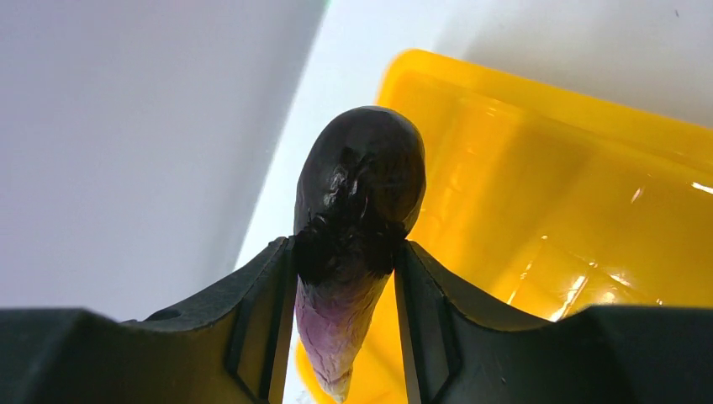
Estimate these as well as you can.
To pick up the glossy dark eggplant, how wide is it across?
Answer:
About 0.039 meters.
Which has more distance from the camera: the glossy dark eggplant or the yellow tray?
Answer:
The yellow tray.
